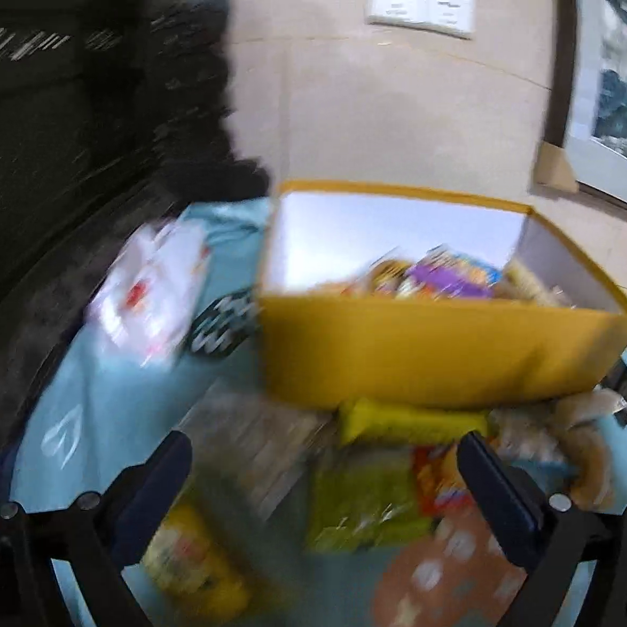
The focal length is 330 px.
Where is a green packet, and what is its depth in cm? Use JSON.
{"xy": [361, 508], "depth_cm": 18.7}
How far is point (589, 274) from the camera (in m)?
0.256
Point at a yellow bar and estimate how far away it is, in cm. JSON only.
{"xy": [409, 422], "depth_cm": 21.2}
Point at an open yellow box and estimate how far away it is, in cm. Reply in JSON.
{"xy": [430, 353], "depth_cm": 19.9}
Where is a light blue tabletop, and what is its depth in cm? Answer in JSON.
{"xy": [72, 385], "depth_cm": 22.6}
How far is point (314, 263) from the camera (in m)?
0.410
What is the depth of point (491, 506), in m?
0.077
